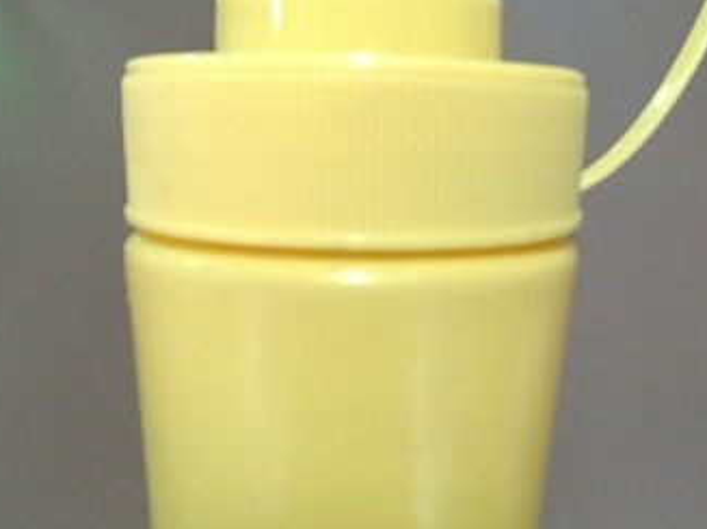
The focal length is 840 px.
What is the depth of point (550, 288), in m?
0.087
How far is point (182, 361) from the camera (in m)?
0.082
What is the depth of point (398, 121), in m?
0.073
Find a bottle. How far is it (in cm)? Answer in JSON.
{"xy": [357, 184], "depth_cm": 7.4}
